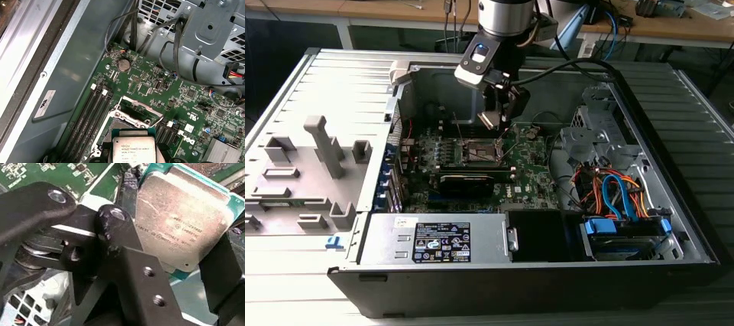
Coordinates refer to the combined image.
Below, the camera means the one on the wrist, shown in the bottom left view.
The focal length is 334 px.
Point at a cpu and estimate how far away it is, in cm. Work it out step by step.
Pixel: (175, 210)
Edges: (137, 196), (217, 241)
Size in pixels = √((217 - 137)² + (241 - 196)²) = 92 px
True size ≈ 4.0 cm
Distance from the camera = focal length × true size / size in pixels = 334 × 4.0 / 92 = 14.5 cm
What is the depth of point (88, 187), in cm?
25.2
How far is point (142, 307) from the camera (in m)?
0.076
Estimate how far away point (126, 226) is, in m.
0.115
